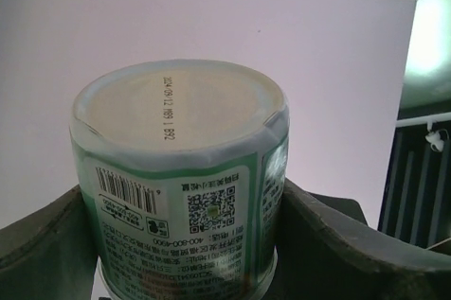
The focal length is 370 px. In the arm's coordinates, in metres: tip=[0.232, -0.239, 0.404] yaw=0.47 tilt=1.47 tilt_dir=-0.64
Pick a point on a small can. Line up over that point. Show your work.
Small can: at (180, 141)
Where the gripper would land: left of the image
Gap right in the image ≈ 0.039 m
Gap up in the image ≈ 0.048 m
Image right, in the arm's axes = (cos(yaw), sin(yaw)) = (cos(0.47), sin(0.47)) = (0.892, 0.453)
Image up, in the arm's axes = (-sin(yaw), cos(yaw)) = (-0.453, 0.892)
Move = gap right · image right + gap up · image up = 0.039 · (0.892, 0.453) + 0.048 · (-0.453, 0.892) = (0.013, 0.060) m
Goal = tip + move = (0.232, -0.239) + (0.013, 0.060) = (0.245, -0.179) m
Distance to move = √(0.013² + 0.060²) = 0.061 m
Lined up already (within 0.02 m)? 0.061 ≥ 0.02, so no
